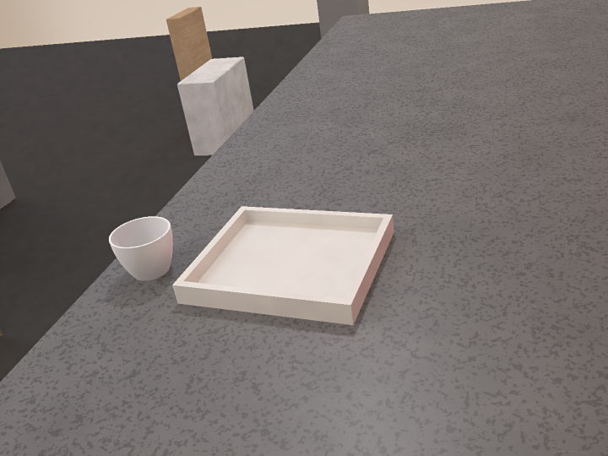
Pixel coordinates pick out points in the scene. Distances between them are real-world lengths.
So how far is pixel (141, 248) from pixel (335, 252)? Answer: 185 mm
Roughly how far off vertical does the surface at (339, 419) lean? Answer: 90°
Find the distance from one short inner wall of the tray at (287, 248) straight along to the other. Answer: 155 mm
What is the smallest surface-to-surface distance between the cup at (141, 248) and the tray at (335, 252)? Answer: 30 mm
